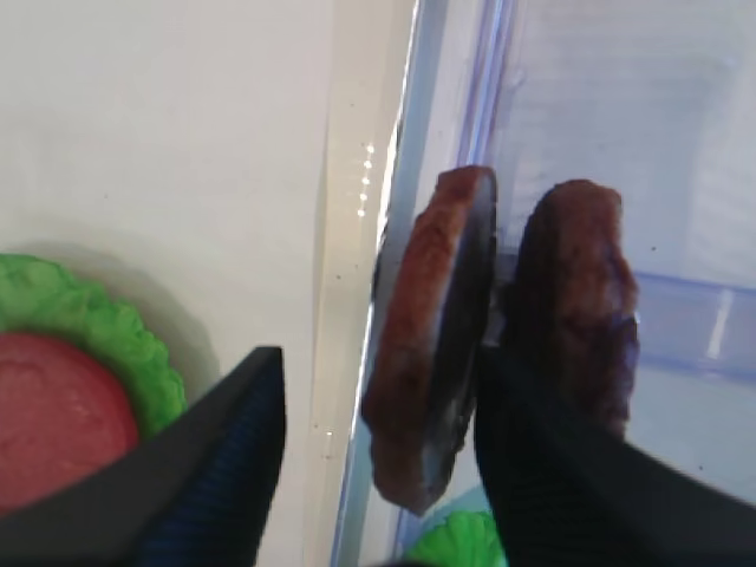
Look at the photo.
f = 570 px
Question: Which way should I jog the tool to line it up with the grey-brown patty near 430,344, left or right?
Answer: Right

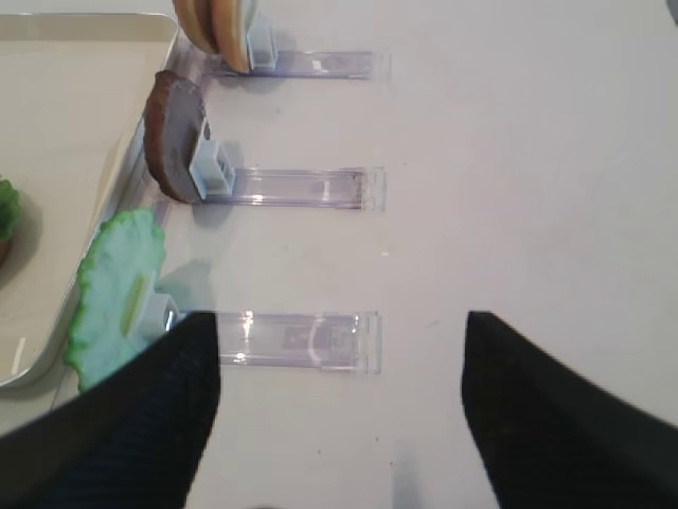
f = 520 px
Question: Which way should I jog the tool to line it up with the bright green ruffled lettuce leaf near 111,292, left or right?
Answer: Left

